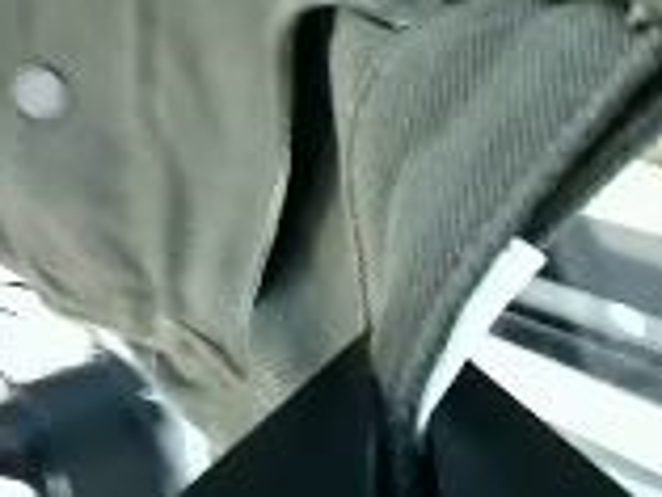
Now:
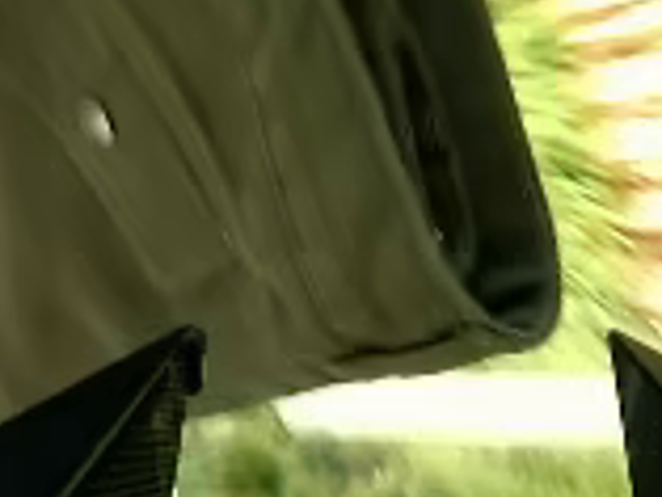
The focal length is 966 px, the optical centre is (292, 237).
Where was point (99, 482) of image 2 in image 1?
on the gripper
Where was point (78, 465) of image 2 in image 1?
on the gripper
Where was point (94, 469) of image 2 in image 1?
on the gripper
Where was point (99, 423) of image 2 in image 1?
on the gripper
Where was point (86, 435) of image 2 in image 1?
on the gripper
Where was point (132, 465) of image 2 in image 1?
on the gripper
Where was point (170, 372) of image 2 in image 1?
on the gripper
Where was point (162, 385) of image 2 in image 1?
on the gripper
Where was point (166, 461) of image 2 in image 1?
on the gripper
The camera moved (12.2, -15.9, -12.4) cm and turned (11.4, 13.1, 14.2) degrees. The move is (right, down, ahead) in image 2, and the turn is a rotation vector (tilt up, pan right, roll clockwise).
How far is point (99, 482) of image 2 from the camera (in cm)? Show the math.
In image 1: it moves with the camera, so can't triangulate
Depth: about 12.7 cm
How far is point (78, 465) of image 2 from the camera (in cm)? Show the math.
In image 1: it moves with the camera, so can't triangulate
Depth: about 11.9 cm
